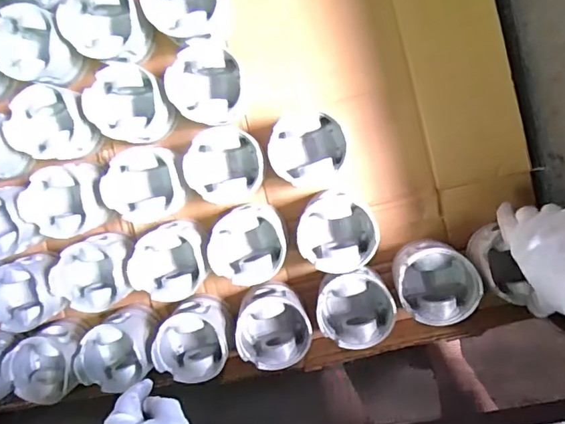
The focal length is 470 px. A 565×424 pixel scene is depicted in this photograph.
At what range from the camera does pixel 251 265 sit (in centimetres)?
58.8

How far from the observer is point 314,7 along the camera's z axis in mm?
611

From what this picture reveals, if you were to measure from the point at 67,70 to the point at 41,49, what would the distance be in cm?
4.4

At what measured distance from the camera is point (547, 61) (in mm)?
511

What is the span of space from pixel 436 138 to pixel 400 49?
125mm

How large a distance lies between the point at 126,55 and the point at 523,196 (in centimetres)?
53.6

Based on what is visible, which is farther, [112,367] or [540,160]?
[112,367]

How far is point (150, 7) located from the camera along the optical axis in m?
0.551

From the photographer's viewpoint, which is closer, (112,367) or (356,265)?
(356,265)

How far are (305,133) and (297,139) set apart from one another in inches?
0.53

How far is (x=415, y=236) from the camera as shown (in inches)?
24.49

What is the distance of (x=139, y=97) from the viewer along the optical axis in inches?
24.07

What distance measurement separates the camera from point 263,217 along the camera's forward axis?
22.42 inches

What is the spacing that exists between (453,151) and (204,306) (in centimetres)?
38.0

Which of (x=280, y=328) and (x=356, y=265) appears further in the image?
(x=280, y=328)

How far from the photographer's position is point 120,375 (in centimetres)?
61.3

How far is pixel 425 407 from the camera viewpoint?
2.811ft

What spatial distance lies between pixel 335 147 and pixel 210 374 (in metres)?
0.326

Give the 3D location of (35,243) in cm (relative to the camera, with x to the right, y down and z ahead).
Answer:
(-35.1, 4.5, 65.6)

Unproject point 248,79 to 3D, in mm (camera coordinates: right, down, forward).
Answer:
(-46, -179, 623)

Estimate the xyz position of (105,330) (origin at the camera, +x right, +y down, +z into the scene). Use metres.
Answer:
(-0.232, 0.155, 0.612)
